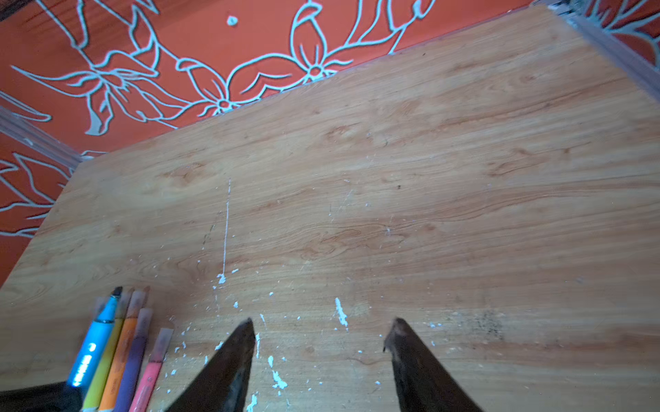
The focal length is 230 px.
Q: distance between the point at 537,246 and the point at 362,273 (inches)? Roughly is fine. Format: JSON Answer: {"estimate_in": 7}
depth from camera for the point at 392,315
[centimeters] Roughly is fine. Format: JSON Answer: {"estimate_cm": 24}
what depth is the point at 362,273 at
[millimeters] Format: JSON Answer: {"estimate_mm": 265}
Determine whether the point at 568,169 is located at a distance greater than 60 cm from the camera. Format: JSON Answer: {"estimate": false}
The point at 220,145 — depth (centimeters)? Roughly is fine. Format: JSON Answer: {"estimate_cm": 48}
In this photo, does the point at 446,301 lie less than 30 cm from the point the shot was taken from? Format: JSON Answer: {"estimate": true}
